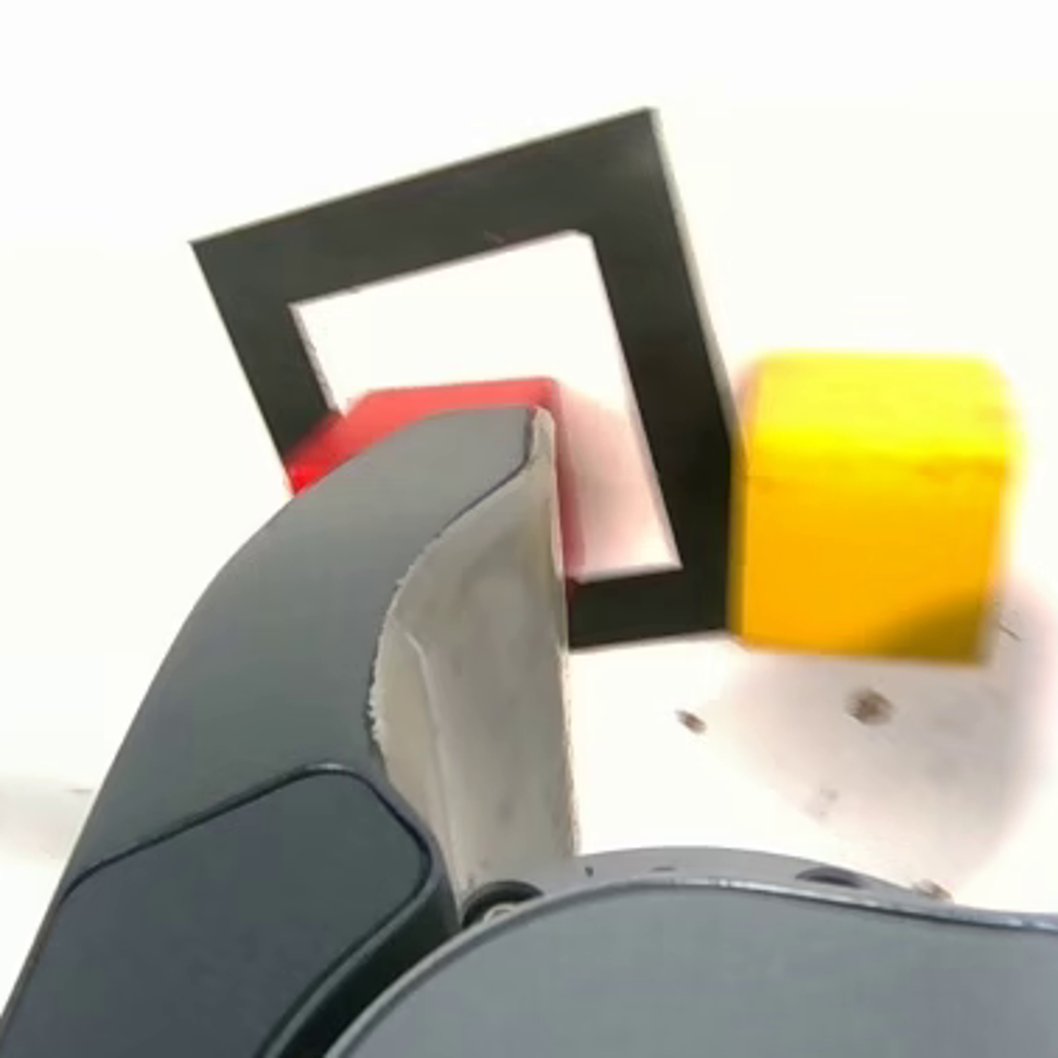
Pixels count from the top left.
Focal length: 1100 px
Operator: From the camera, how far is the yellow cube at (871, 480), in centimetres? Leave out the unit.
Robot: 16.4
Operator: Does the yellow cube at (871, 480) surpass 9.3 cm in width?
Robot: no
